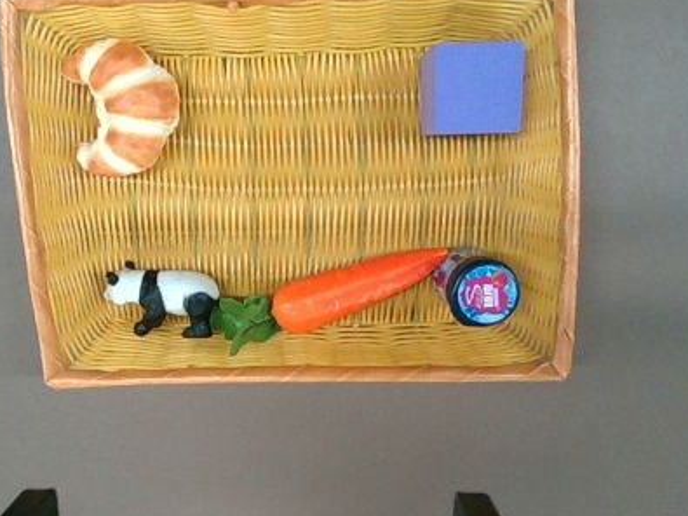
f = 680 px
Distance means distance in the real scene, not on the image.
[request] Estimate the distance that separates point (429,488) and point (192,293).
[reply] approx. 26.4 cm
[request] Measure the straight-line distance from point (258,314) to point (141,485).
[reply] approx. 19.5 cm
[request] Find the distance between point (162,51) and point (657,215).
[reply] approx. 41.0 cm
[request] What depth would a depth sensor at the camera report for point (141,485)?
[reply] approx. 56.8 cm
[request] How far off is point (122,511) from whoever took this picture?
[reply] approx. 57.0 cm
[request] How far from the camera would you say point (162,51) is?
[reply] approx. 51.1 cm
